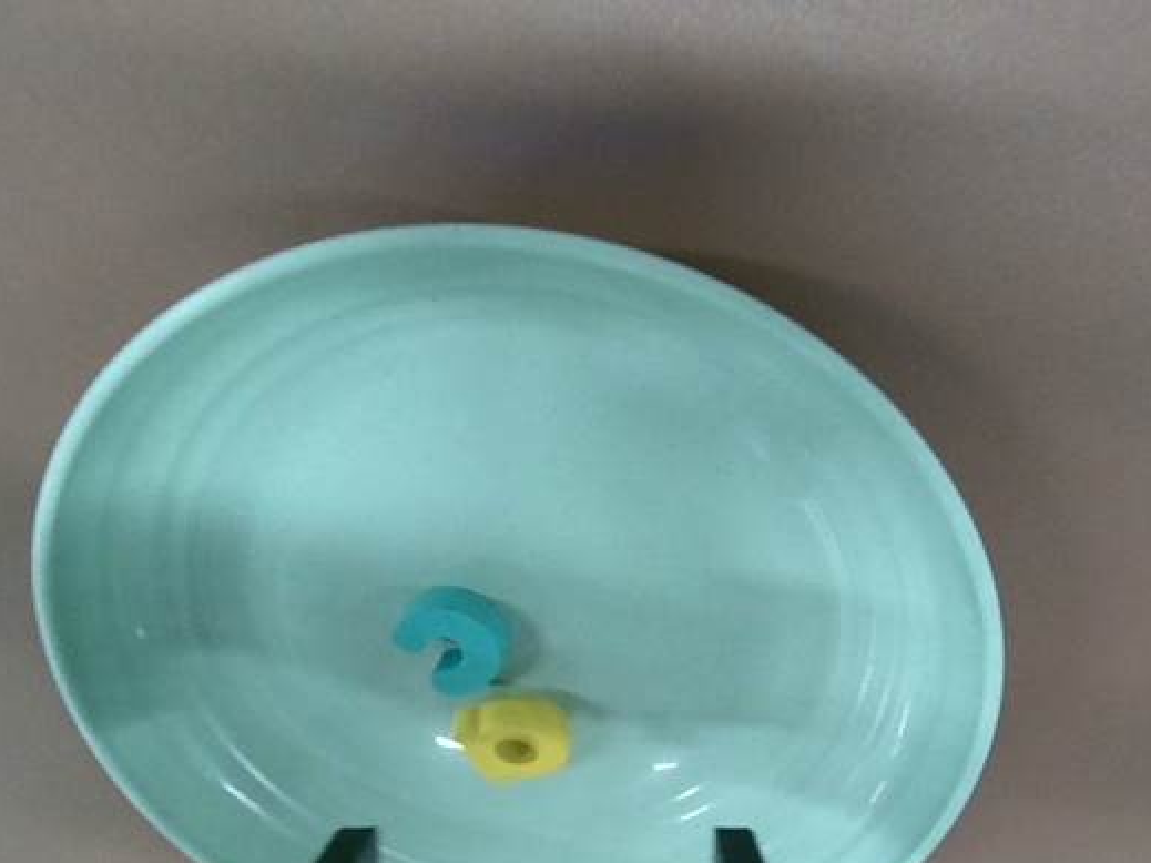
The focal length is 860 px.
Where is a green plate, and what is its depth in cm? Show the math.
Position in the image: (770, 511)
Edge pixels: (77, 410), (964, 806)
Apparent size = √((964 − 77)² + (806 − 410)²) = 971 px
Physical size ≈ 18.8 cm
Distance = focal length × physical size / apparent size = 860 × 18.8 / 971 = 16.7 cm
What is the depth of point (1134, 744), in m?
0.201
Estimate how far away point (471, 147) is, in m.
0.145
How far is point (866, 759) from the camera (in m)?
0.194
